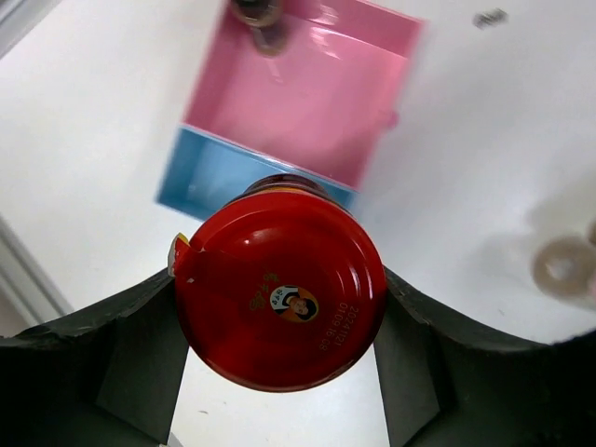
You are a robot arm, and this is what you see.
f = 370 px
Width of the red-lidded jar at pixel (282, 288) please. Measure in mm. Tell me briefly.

Maybe 64 mm.

